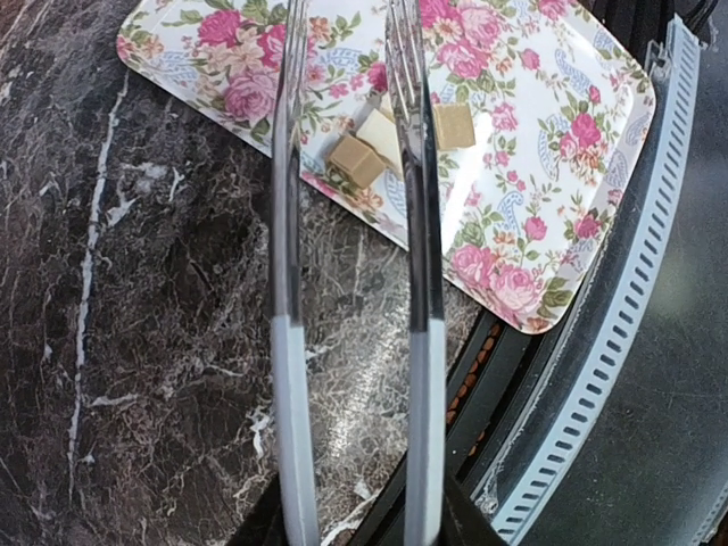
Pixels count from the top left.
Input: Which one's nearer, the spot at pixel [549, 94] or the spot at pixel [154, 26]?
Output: The spot at pixel [154, 26].
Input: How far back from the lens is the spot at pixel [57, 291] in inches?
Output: Around 7.0 inches.
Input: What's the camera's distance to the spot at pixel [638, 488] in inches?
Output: Around 9.5 inches.
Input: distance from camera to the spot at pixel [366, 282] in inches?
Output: Around 7.9 inches.
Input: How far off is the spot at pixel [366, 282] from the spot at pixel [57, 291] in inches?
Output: Around 7.0 inches.
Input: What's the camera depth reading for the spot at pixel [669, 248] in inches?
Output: Around 8.9 inches.
